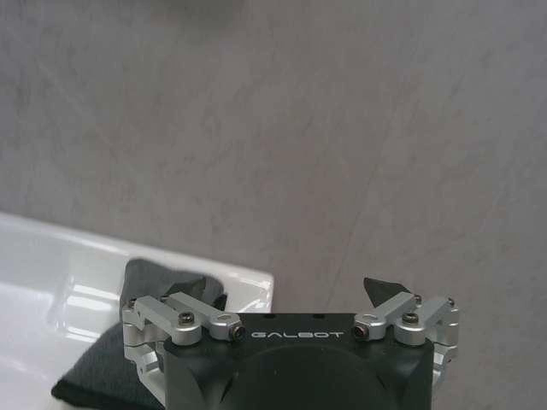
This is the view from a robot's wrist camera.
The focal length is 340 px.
foreground pick, the spot at pixel x=334, y=209 vs the spot at pixel x=161, y=72:
the spot at pixel x=161, y=72
which farther the spot at pixel x=410, y=131 vs the spot at pixel x=59, y=19:
the spot at pixel x=410, y=131
viewer distance to the spot at pixel x=242, y=212:
16.1 inches
viewer distance to the spot at pixel x=73, y=127:
14.4 inches
range to the spot at pixel x=61, y=289:
14.9 inches
